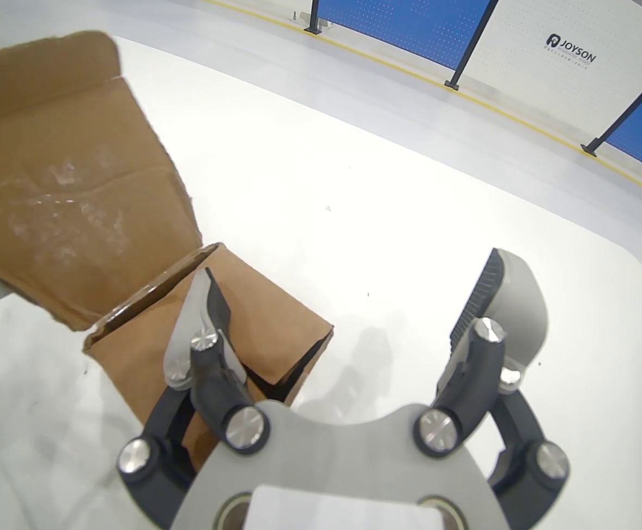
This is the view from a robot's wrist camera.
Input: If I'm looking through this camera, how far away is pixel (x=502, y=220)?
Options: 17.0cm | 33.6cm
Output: 33.6cm
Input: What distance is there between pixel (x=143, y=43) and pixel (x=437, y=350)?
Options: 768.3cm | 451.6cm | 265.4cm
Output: 265.4cm
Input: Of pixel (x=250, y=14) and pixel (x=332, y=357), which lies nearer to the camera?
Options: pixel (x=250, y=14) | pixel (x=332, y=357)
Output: pixel (x=332, y=357)
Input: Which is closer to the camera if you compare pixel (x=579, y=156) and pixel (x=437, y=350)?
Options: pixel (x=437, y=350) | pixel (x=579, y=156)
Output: pixel (x=437, y=350)
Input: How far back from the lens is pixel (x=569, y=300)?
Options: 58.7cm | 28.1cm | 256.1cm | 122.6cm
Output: 28.1cm
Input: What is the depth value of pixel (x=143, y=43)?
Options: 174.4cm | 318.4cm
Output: 174.4cm
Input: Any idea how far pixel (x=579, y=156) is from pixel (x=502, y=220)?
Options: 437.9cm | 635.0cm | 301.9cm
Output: 301.9cm
